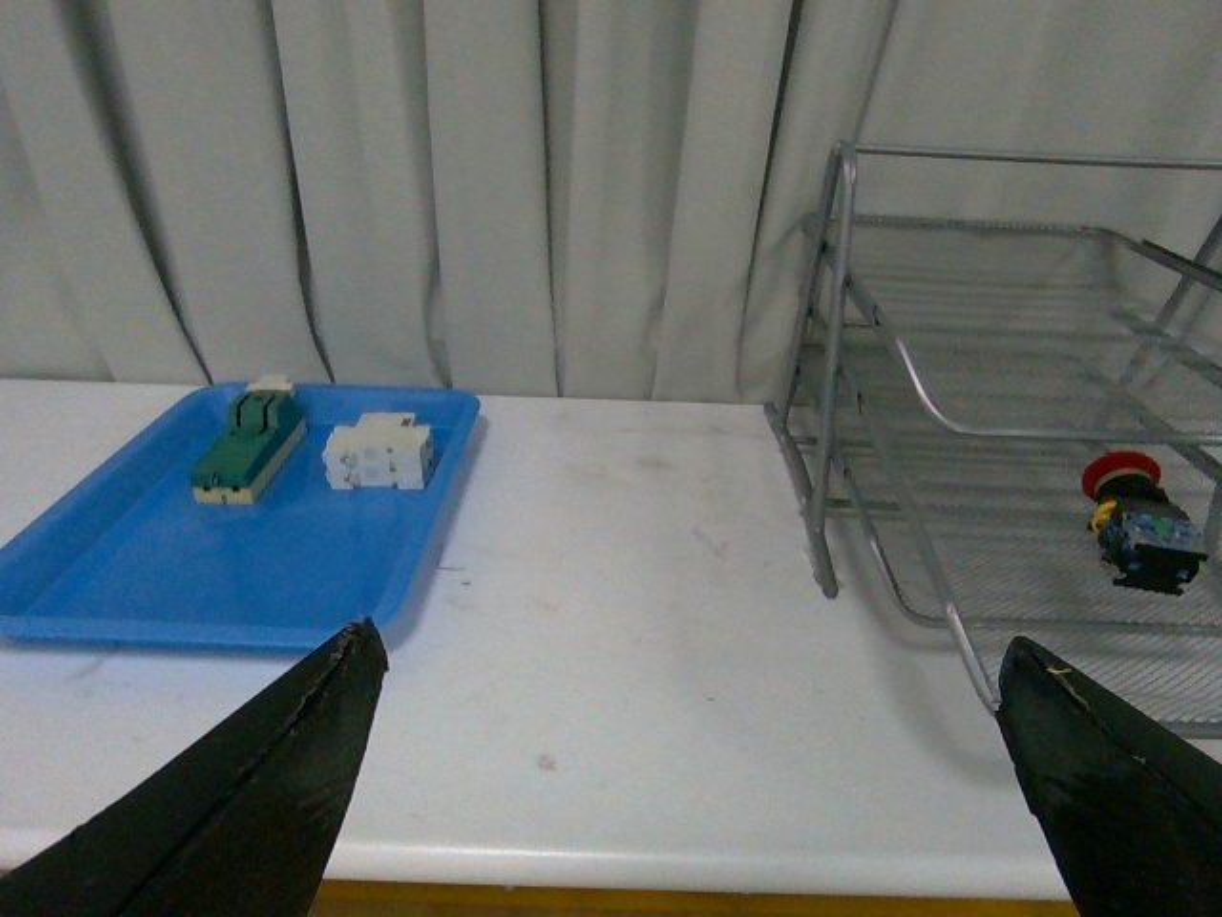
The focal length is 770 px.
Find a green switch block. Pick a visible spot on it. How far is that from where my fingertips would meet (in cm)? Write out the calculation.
Where the fingertips would meet: at (677, 630), depth ~ 10.2 cm
Green switch block: at (249, 444), depth ~ 60.6 cm
Ahead = object depth - fingertip depth = 60.6 - 10.2 = 50.4 cm
Right of the fingertips ~ -29.7 cm
Down from the fingertips ~ -4.2 cm
Total distance = sqrt(ahead**2 + right**2 + down**2) = sqrt(50.4**2 + (-29.7)**2 + (-4.2)**2) = 58.7 cm
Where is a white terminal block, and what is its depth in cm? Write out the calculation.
Pixel: (379, 455)
Edges: (323, 451), (434, 451)
Size in pixels = 434 - 323 = 111 px
Real size ~ 8.5 cm
Distance = focal length * real size / size in pixels = 770 * 8.5 / 111 = 59.0 cm
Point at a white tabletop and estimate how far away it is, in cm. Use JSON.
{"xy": [611, 574], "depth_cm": 52.0}
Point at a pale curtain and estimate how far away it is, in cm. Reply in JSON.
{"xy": [478, 193], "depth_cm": 62.1}
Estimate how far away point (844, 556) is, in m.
0.543
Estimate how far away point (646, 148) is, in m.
0.603
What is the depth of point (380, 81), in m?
0.573
